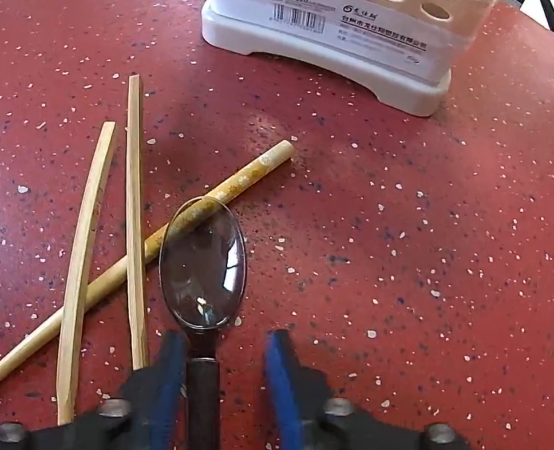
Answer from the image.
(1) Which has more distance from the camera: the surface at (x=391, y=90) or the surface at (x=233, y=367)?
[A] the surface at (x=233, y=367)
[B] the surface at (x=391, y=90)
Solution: [B] the surface at (x=391, y=90)
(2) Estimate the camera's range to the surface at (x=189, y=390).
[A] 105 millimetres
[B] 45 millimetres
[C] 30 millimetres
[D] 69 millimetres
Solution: [A] 105 millimetres
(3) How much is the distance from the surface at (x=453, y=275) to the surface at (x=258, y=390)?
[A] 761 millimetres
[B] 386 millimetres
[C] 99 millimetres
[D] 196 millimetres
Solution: [C] 99 millimetres
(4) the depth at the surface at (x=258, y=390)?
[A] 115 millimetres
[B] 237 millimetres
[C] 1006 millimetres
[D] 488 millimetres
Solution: [A] 115 millimetres
